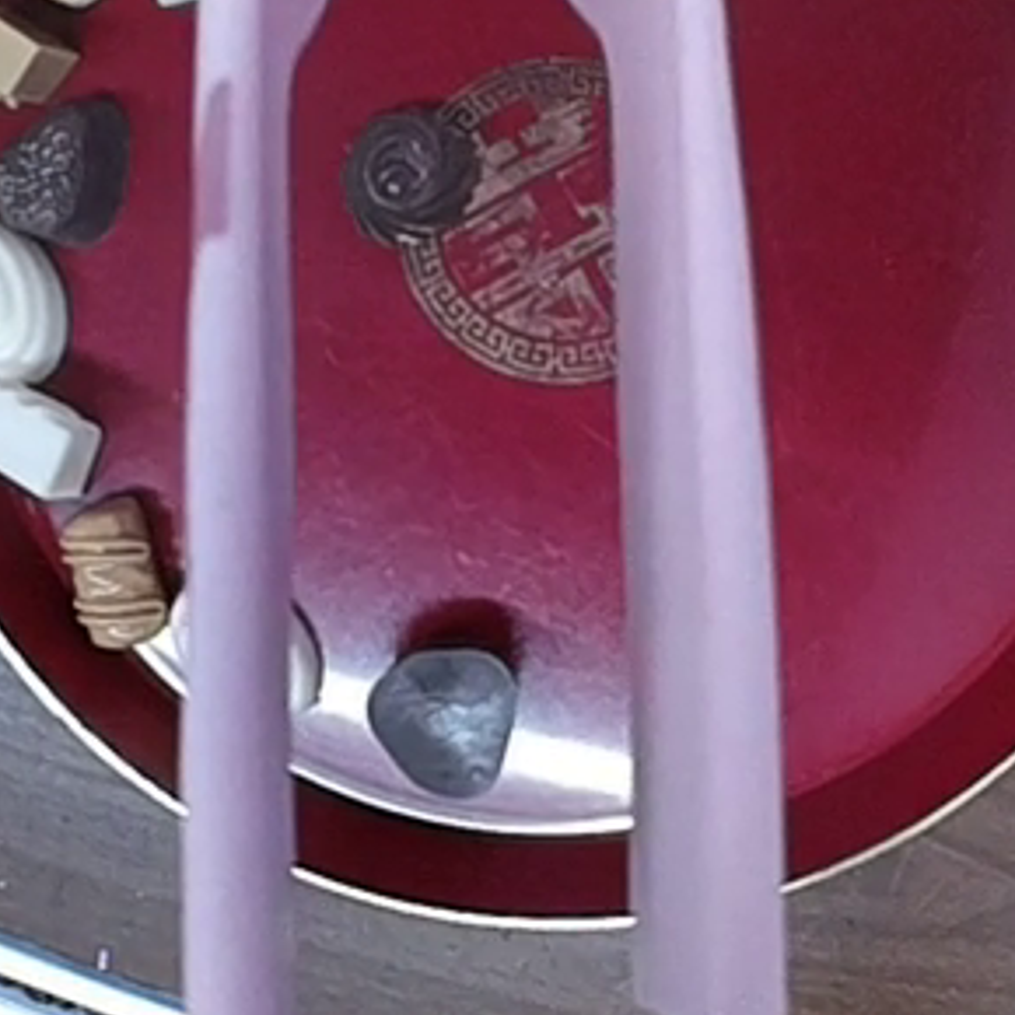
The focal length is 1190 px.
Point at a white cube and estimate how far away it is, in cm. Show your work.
Position in the image: (36, 442)
Edge pixels: (6, 479), (54, 401)
Apparent size = sqrt((54 - 6)^2 + (479 - 401)^2) = 92 px
Real size: about 1.9 cm
Distance from the camera = focal length * real size / apparent size = 1190 * 1.9 / 92 = 24.6 cm
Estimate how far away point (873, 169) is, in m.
0.241
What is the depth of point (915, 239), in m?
0.242
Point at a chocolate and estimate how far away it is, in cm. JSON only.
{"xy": [61, 180], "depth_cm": 23.7}
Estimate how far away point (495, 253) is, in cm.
24.8
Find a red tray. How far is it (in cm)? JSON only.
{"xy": [1002, 215], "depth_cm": 24.0}
